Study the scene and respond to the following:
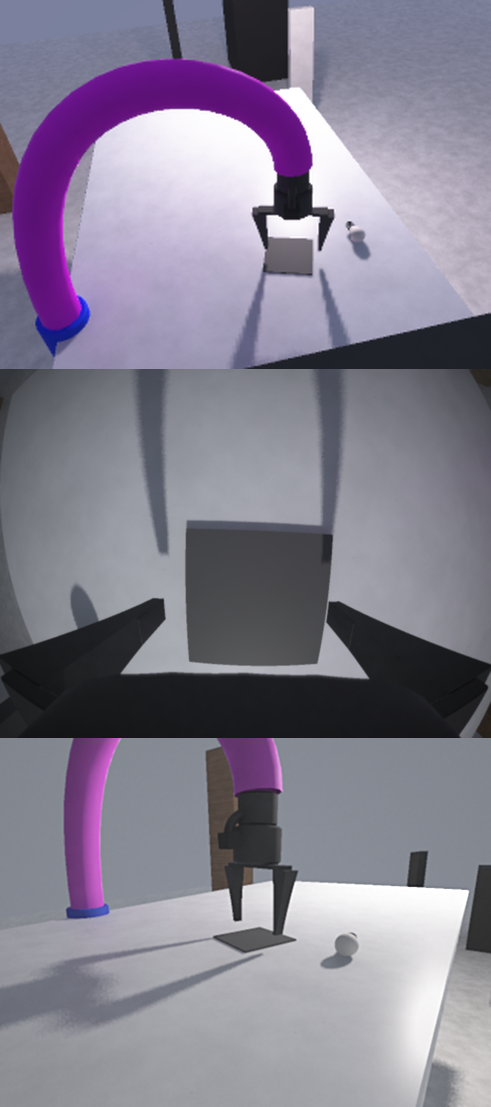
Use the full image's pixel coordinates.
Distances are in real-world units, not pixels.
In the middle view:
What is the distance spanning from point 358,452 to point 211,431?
109 mm

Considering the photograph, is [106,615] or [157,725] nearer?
[157,725]

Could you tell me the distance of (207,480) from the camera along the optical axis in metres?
0.14

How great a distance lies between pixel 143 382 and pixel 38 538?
0.17 m

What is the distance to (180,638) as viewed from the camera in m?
0.15

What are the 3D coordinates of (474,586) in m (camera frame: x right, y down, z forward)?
(0.258, 0.038, 0.145)

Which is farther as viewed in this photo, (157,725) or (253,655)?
(253,655)

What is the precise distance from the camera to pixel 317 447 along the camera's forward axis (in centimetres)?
13.5

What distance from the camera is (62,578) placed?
14.3cm

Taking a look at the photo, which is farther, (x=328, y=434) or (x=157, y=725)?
(x=328, y=434)

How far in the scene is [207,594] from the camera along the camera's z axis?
14.1 cm

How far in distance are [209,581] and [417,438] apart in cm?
21.5

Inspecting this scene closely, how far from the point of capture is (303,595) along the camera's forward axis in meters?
0.14

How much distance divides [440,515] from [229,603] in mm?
200

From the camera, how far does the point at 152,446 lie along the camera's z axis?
0.14 m

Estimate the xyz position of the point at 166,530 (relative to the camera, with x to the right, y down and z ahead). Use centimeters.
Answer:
(-5.3, -1.5, 14.0)

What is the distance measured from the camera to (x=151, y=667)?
0.490ft
